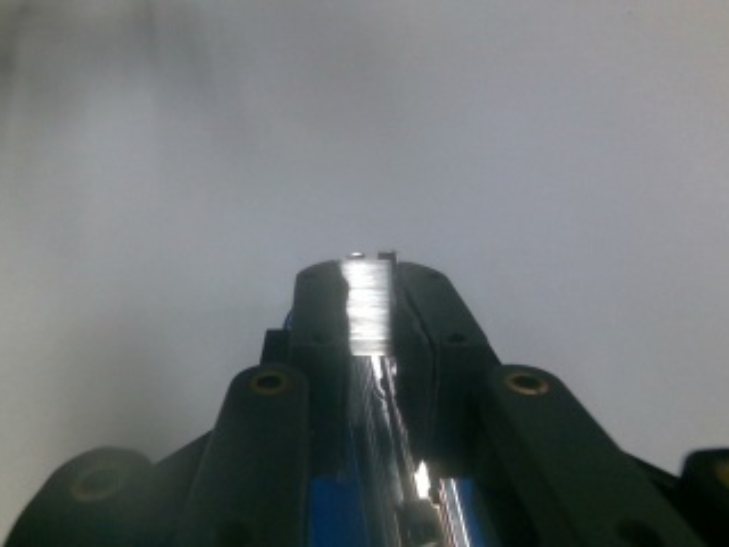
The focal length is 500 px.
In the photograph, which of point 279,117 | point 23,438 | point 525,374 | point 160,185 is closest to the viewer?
point 525,374

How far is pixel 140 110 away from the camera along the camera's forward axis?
22.7 centimetres

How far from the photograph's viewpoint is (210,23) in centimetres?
26.5

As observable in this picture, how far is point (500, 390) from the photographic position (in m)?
0.067

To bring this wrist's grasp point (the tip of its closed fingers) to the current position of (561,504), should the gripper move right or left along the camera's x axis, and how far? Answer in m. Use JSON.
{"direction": "right", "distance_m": 0.020}

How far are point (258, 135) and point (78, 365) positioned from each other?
12.2 centimetres

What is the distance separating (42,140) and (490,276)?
20.6cm

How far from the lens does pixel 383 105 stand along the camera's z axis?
0.234 meters

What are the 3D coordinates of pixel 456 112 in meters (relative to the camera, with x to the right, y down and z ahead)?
(0.042, -0.074, 0.233)

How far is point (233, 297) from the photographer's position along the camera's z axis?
0.177 meters

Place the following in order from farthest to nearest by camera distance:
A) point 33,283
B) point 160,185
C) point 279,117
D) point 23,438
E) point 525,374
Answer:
1. point 279,117
2. point 160,185
3. point 33,283
4. point 23,438
5. point 525,374

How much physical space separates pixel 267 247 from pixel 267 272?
0.45 inches

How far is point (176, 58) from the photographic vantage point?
24.8 cm

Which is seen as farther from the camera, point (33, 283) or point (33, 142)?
point (33, 142)

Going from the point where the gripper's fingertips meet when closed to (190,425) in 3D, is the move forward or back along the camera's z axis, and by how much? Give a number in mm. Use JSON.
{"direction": "forward", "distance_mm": 40}

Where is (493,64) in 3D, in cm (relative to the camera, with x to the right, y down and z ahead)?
(6.4, -10.4, 25.3)

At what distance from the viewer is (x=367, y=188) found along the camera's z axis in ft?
0.680

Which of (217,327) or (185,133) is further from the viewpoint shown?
(185,133)

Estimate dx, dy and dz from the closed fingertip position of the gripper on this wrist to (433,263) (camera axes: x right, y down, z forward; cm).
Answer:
(2.6, -1.0, 7.7)

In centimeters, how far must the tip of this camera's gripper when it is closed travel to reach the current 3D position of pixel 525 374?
4.8

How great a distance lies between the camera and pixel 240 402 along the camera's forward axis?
65mm

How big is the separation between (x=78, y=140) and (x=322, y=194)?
117 millimetres

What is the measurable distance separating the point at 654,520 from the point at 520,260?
149 millimetres

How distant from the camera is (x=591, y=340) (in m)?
0.176

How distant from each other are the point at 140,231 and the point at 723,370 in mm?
214

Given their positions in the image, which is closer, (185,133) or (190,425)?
(190,425)

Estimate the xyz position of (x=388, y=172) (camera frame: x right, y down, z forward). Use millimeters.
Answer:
(10, -43, 213)
